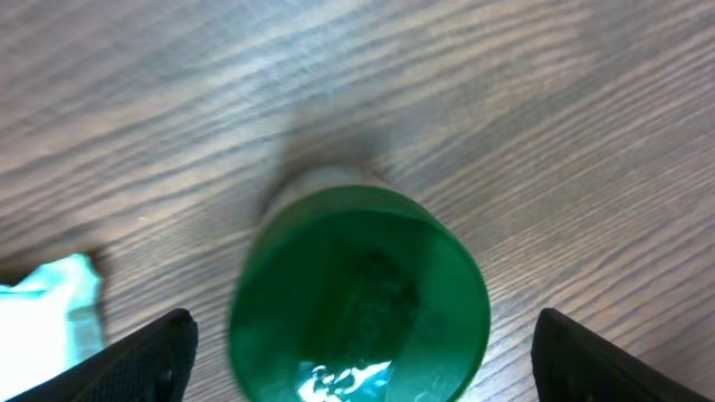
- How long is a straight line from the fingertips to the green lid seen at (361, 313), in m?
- About 0.014 metres straight-line.
